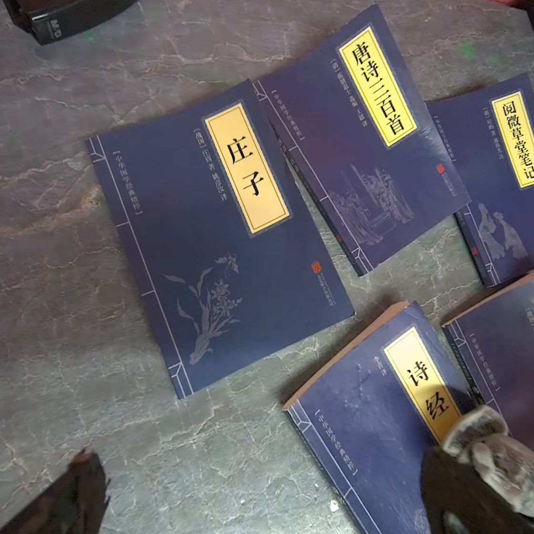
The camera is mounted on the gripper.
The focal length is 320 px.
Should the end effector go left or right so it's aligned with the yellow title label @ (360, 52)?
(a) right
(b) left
(a)
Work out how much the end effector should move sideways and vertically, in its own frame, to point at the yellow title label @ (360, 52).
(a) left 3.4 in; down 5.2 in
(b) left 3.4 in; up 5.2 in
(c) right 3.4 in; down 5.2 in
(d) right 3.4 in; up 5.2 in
(d)
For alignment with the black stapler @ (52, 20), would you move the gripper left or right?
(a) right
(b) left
(b)
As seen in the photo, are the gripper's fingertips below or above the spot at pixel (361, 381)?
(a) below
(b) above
(a)
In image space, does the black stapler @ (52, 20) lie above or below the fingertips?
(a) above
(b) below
(a)
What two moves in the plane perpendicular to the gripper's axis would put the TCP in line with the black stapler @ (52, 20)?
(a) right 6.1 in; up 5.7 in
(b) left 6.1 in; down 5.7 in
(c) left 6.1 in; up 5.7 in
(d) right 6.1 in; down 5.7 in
(c)
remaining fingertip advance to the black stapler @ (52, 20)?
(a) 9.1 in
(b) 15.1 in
(a)
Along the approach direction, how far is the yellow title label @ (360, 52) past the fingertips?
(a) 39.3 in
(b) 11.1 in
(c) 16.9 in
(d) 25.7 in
(b)
